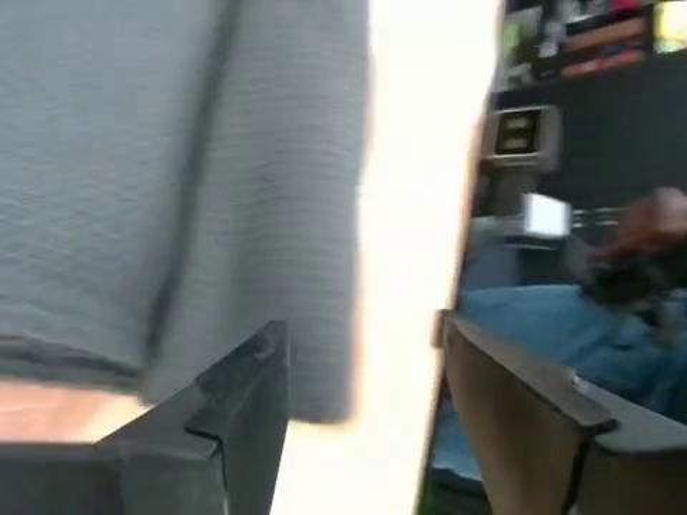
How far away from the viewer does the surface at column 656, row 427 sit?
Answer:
Somewhere near 5.9 centimeters.
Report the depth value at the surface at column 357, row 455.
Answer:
The camera is 26.4 centimeters from the surface at column 357, row 455.
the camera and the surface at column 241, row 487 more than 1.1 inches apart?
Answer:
yep
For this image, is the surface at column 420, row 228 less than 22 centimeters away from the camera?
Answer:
nope
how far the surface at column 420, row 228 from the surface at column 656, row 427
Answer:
About 27.4 centimeters, straight-line.
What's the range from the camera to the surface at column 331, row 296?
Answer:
16.7 centimeters from the camera.
